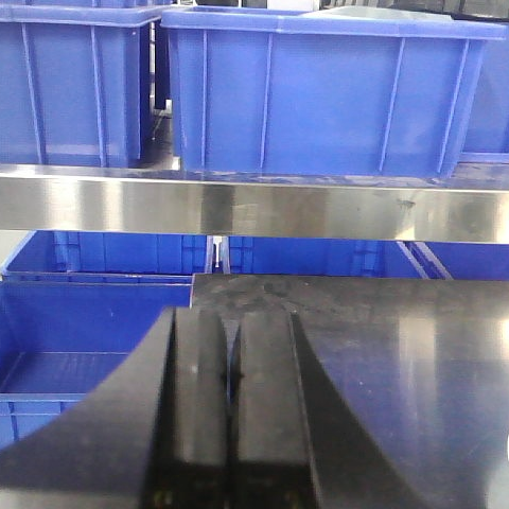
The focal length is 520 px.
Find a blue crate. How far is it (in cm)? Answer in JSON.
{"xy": [280, 92], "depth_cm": 55.2}
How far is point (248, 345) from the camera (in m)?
0.101
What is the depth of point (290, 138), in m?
0.572
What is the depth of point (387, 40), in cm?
53.0
